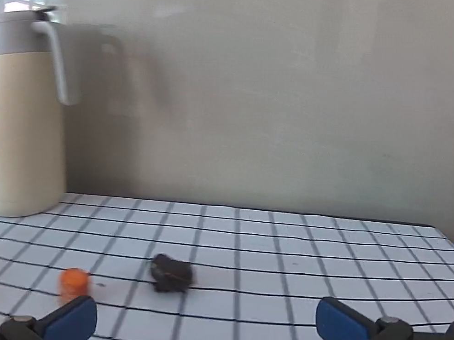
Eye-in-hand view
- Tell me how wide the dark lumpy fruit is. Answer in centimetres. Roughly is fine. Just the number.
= 4
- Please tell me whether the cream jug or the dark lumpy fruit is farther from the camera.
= cream jug
